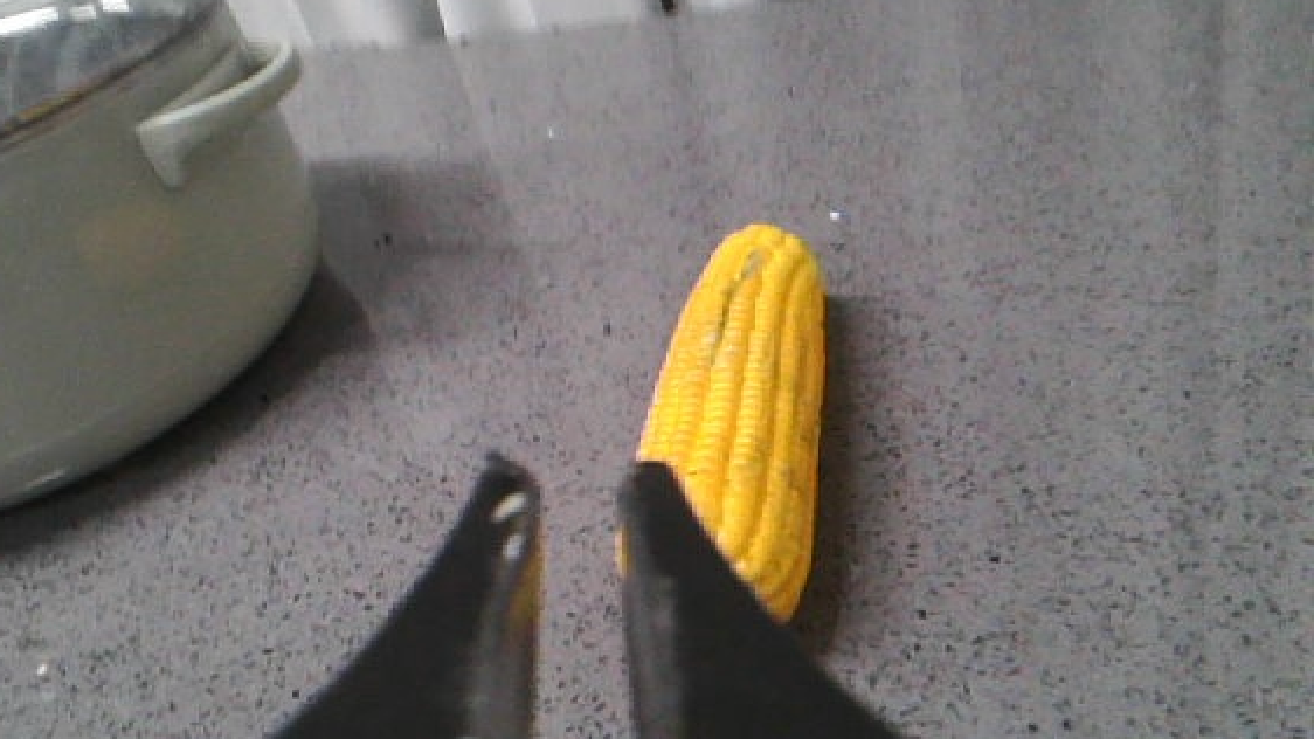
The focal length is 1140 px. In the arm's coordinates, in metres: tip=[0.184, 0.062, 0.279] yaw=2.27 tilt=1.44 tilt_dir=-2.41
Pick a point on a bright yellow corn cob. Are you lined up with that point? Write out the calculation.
Bright yellow corn cob: pixel (735, 417)
Going straight down, the gripper lands at: (581, 541)
Error right in the picture ≈ 0.017 m
Error up in the picture ≈ 0.153 m
Picture right, in the arm's axes = (cos(yaw), sin(yaw)) = (cos(2.27), sin(2.27)) = (-0.644, 0.765)
Picture up, in the arm's axes = (-sin(yaw), cos(yaw)) = (-0.765, -0.644)
Move = error right × picture right + error up × picture up = 0.017 × (-0.644, 0.765) + 0.153 × (-0.765, -0.644) = (-0.128, -0.086) m
Goal = tip + move = (0.184, 0.062) + (-0.128, -0.086) = (0.056, -0.024) m
Length of the move = √((-0.128)² + (-0.086)²) = 0.154 m
Lined up (within 0.02 m)? 0.154 ≥ 0.02, so no
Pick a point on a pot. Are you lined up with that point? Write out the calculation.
Pot: pixel (68, 213)
Going straight down, the gripper lands at: (581, 541)
Error right in the picture ≈ -0.175 m
Error up in the picture ≈ 0.241 m
Picture right, in the arm's axes = (cos(yaw), sin(yaw)) = (cos(2.27), sin(2.27)) = (-0.644, 0.765)
Picture up, in the arm's axes = (-sin(yaw), cos(yaw)) = (-0.765, -0.644)
Move = error right × picture right + error up × picture up = -0.175 × (-0.644, 0.765) + 0.241 × (-0.765, -0.644) = (-0.072, -0.289) m
Goal = tip + move = (0.184, 0.062) + (-0.072, -0.289) = (0.112, -0.227) m
Length of the move = √((-0.072)² + (-0.289)²) = 0.298 m
Lined up (within 0.02 m)? 0.298 ≥ 0.02, so no
